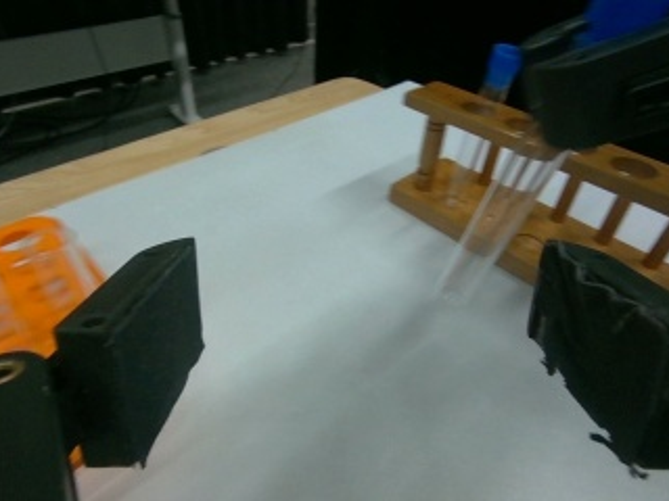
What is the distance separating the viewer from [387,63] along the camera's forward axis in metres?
1.278

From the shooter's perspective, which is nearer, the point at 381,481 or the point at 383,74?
the point at 381,481

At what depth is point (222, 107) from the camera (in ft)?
6.186

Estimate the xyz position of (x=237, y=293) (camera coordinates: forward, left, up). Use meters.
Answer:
(0.269, 0.058, -0.026)

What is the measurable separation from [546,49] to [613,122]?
28 millimetres

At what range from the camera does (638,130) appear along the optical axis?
10.9cm

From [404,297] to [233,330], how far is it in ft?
0.333

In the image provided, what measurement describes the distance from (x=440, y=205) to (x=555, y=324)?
0.239 m

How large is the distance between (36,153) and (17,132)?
0.197 m

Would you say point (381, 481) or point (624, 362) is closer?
point (624, 362)

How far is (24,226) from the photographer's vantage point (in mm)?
230

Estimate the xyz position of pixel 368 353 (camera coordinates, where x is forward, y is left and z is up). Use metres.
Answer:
(0.241, -0.018, -0.055)

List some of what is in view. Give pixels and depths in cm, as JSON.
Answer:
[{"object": "long wooden tube rack", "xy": [613, 178], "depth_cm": 22.3}]

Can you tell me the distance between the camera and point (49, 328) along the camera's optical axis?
0.183m

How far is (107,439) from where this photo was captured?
6.7 centimetres

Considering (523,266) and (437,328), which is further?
(523,266)

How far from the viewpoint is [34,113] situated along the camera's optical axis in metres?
1.778

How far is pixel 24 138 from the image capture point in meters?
1.629
